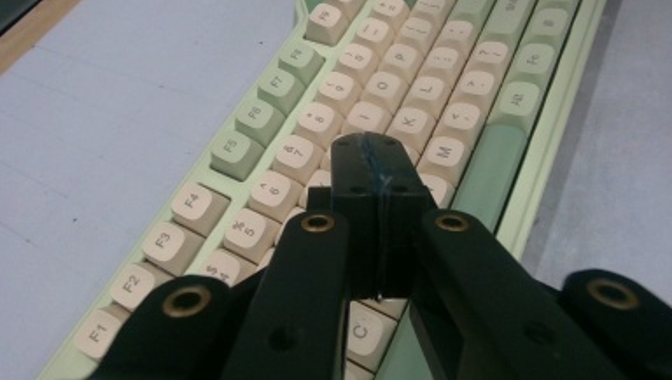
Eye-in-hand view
### Taking 4 inches as the threshold, is the cream letter keys at column 384, row 90 beyond it from the camera?
[A] Yes
[B] No
A

### How far from the camera would you say the point at column 406, row 317 is?
[A] 2.5 inches
[B] 5.0 inches
[C] 1.3 inches
[D] 10.0 inches
B

### What's the camera depth reading for the point at column 100, row 267?
[A] 5.1 inches
[B] 11.6 inches
[C] 3.4 inches
[D] 7.7 inches
D

### How far from the camera would you say the point at column 471, row 27 is?
[A] 7.0 inches
[B] 3.6 inches
A

### How far does the point at column 434, row 105 lie from the point of view of this shot?
[A] 6.4 inches
[B] 13.5 inches
A

### So how far away from us is the point at column 331, row 62 in this picture?
[A] 2.1 inches
[B] 7.4 inches
[C] 4.0 inches
[D] 13.7 inches
B

### Taking depth into account, what's the distance between the cream letter keys at column 384, row 90 and the point at column 429, row 55?
[A] 1.7 inches
[B] 1.1 inches
[C] 2.6 inches
B

### How far from the camera would you say the point at column 429, row 55 is?
[A] 6.9 inches
[B] 3.8 inches
[C] 1.2 inches
[D] 2.1 inches
A

